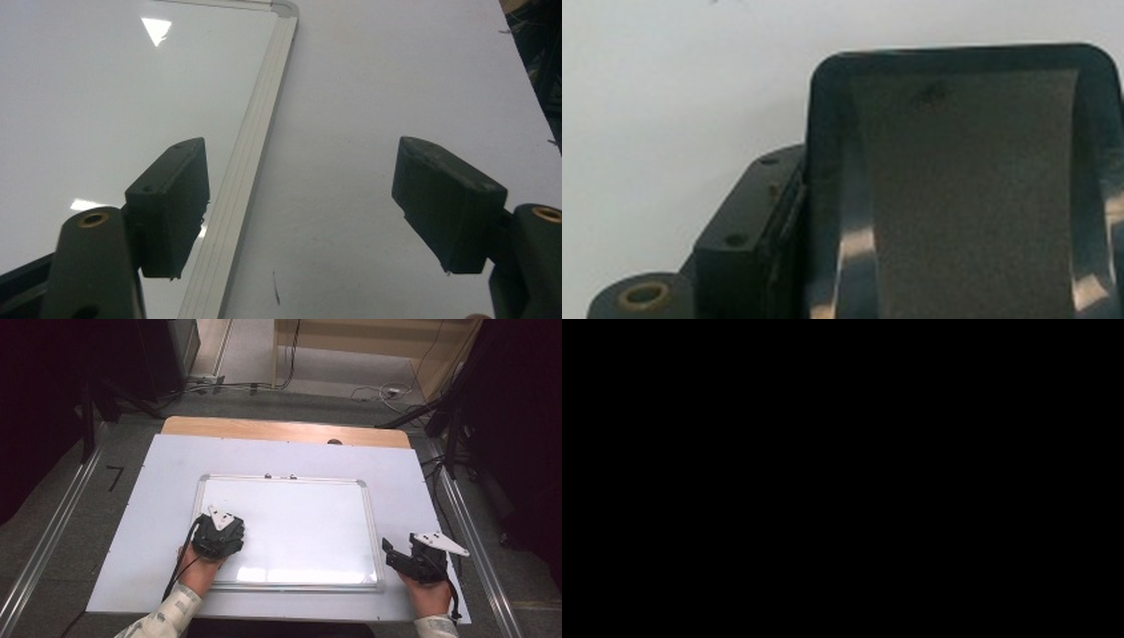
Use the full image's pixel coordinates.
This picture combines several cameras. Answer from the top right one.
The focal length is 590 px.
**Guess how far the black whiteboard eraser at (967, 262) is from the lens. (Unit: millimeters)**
74 millimeters.

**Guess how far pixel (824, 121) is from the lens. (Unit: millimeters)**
88 millimeters.

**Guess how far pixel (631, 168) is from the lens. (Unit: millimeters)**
135 millimeters.

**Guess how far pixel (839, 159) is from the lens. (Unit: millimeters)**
84 millimeters.

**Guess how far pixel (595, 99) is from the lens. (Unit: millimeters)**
145 millimeters.

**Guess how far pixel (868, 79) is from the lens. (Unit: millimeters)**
90 millimeters.

